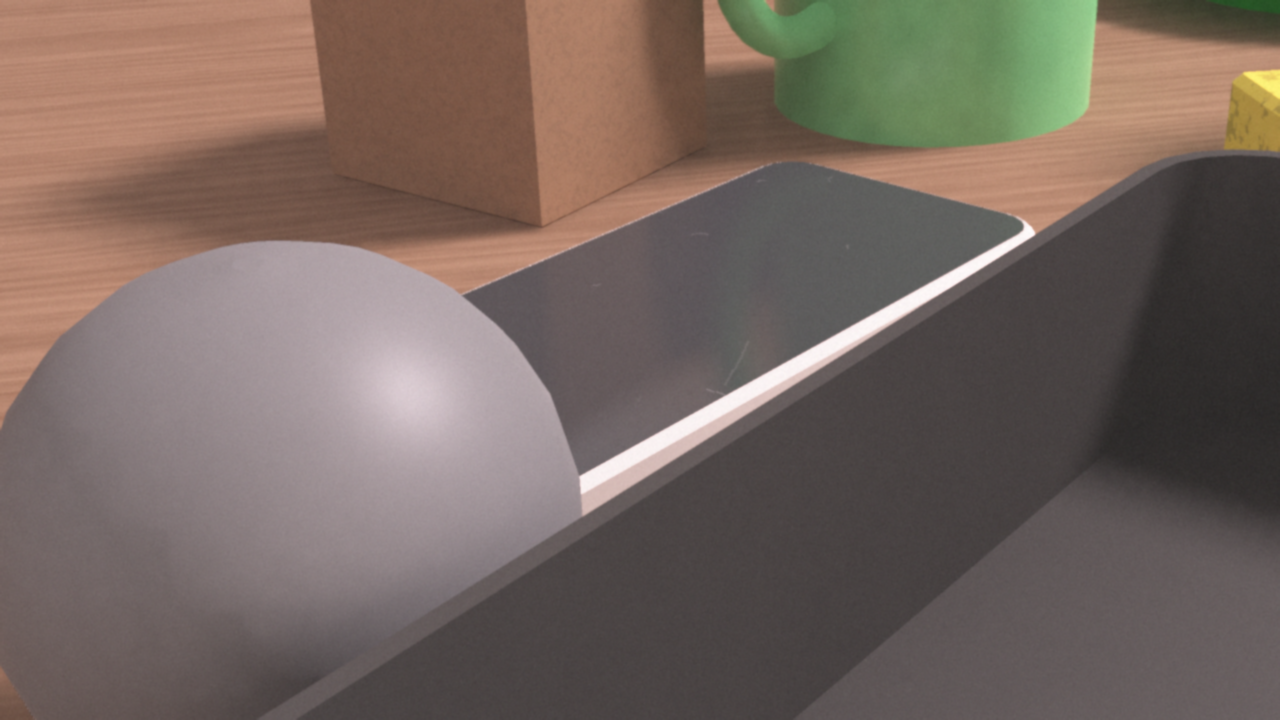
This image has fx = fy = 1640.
Input: The spot at <935, 215> and the ball near <260, 480>: which is further from the camera?
Output: The spot at <935, 215>.
Input: Where along the depth axis is the spot at <758, 194>, counting from the camera in cm? Roughly is fine. Don't use digits.
Output: Thirty-five centimetres.
Input: Camera distance of the spot at <943, 24> in cm? Roughly is fine. Don't use digits.
Output: Thirty-eight centimetres.
Input: How much deeper does the spot at <1232, 141> sit in the image than the spot at <1149, 453> in cm? Roughly is fine. Don't use digits.
Output: Nine centimetres.
Input: Is the spot at <1146, 408> further away from the camera than the spot at <357, 231>?
Output: No.
Input: Any idea how far the ball near <260, 480> is from the spot at <935, 215> in cm? Roughly is fine. Don't use digits.
Output: Twenty-one centimetres.
